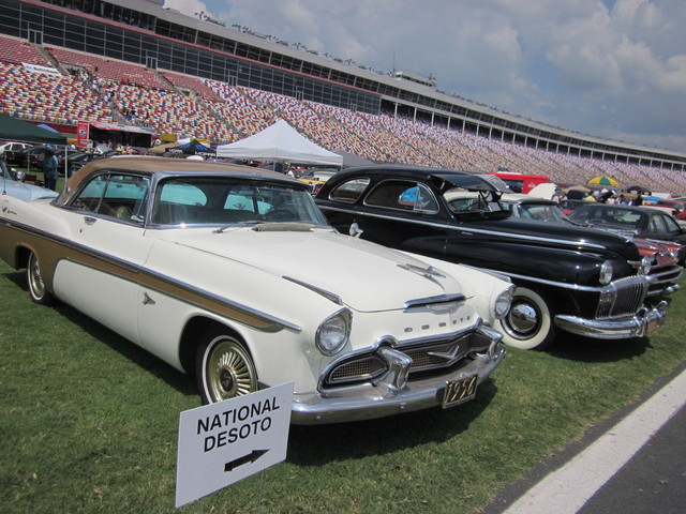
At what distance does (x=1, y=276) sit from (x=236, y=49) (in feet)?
158

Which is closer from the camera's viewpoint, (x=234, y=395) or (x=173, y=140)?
(x=234, y=395)

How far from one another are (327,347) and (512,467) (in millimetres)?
1399

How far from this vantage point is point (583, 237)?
18.3ft

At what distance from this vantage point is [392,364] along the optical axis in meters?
2.89

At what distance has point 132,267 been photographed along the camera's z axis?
3689 mm

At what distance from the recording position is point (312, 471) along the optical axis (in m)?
2.87

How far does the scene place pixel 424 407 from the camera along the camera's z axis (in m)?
3.01

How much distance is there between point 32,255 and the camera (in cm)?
523

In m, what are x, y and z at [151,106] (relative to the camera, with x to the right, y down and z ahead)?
(-13.64, -10.74, 37.34)

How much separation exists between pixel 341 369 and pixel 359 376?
5.0 inches

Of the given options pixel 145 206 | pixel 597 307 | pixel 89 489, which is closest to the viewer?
pixel 89 489

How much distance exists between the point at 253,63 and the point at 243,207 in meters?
49.7

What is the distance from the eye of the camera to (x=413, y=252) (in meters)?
6.12

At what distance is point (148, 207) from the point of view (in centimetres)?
392

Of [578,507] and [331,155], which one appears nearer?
[578,507]

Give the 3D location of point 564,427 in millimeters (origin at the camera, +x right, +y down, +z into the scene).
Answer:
(1575, 1216, 3727)

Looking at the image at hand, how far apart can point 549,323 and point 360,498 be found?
3320 mm

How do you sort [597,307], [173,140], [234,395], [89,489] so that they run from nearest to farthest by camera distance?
[89,489] < [234,395] < [597,307] < [173,140]

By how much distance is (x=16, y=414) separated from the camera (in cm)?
314

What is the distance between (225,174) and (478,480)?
2867 mm

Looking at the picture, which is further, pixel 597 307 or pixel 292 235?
pixel 597 307

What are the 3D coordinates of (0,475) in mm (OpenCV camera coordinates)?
(-1683, 1077, 2574)
